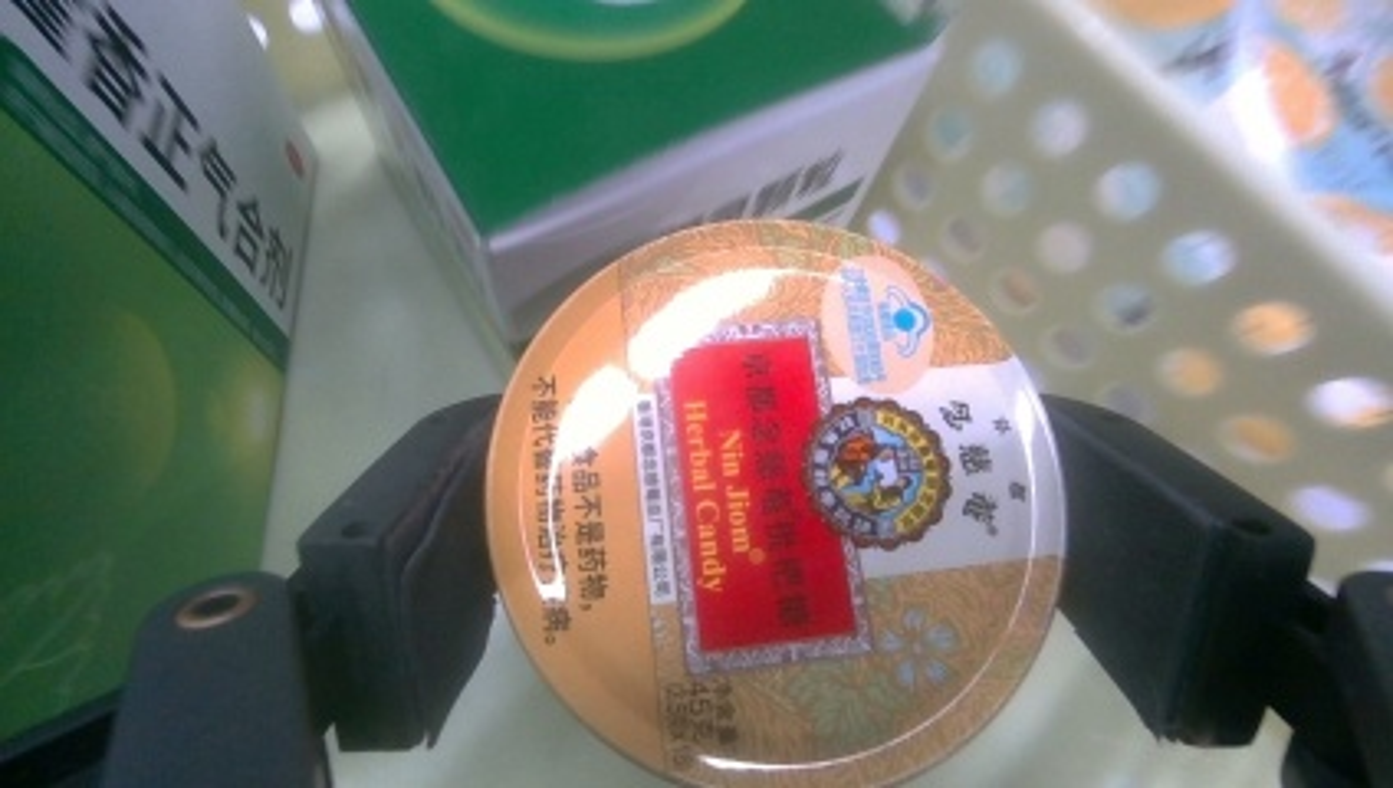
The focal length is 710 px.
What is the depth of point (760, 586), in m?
0.066
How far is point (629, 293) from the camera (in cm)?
7.4
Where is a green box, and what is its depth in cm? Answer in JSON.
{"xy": [156, 155], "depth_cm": 9.5}
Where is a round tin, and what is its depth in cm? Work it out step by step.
Position in the image: (776, 500)
Edges: (487, 502), (1059, 502)
Span in pixels = 1059 - 487 = 572 px
True span ≈ 5.7 cm
Distance = focal length × true span / span in pixels = 710 × 5.7 / 572 = 7.1 cm
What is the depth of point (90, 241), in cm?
7.9
